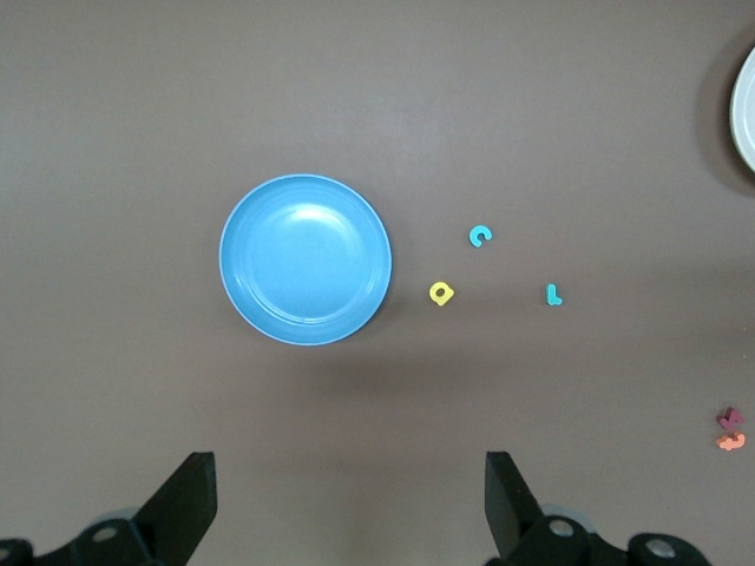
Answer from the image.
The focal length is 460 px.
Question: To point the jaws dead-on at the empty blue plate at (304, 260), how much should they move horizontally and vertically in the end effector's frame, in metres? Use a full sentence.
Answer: The gripper should go 0.080 metres to the left and 0.062 metres up.

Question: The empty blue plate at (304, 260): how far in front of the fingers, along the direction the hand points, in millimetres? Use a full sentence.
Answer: The forward distance from the fingertips along the tool axis to the empty blue plate at (304, 260) is 382 millimetres.

